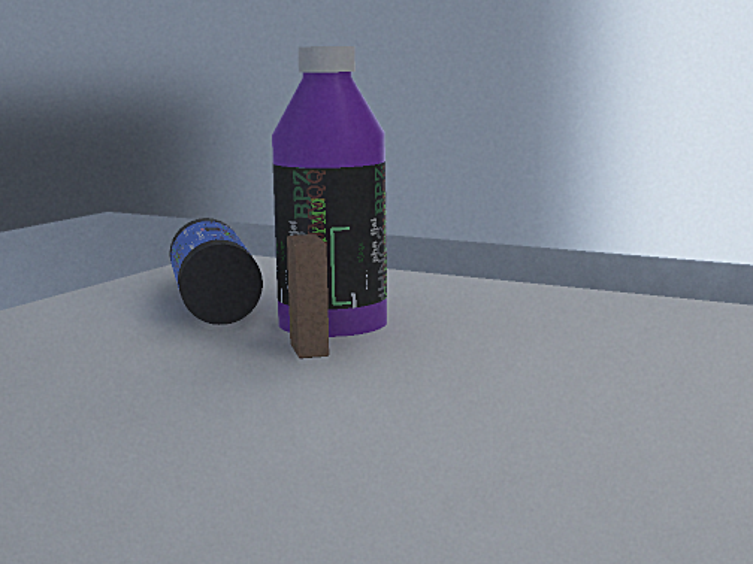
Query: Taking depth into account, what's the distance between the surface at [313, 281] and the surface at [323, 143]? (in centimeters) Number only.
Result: 7
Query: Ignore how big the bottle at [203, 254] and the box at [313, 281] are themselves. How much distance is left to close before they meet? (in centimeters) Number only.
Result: 5
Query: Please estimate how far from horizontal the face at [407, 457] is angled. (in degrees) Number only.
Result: 0
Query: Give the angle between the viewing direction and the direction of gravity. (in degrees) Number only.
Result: 78
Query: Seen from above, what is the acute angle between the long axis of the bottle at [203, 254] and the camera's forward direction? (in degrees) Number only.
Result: 14
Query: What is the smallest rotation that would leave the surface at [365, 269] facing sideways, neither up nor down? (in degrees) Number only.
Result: 0
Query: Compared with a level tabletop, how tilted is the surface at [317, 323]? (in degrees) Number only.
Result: 90
